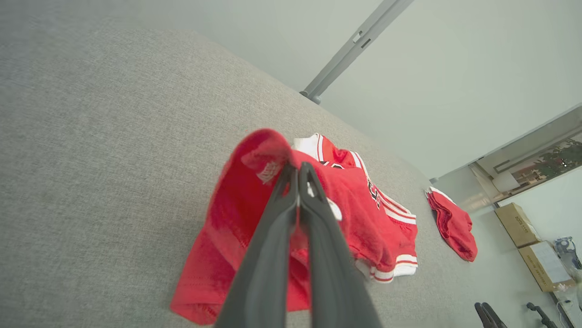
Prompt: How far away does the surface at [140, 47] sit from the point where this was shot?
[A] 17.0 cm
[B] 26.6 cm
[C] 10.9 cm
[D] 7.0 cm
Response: [B]

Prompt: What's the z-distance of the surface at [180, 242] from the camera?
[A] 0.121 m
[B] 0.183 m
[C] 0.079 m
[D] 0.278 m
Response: [B]

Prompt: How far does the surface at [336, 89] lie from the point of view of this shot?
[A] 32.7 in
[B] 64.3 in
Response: [A]

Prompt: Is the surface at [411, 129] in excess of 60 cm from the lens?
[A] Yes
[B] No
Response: [A]

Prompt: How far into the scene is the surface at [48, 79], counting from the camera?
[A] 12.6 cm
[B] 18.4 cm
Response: [B]

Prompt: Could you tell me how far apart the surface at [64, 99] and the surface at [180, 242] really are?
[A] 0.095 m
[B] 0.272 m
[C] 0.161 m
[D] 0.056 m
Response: [C]

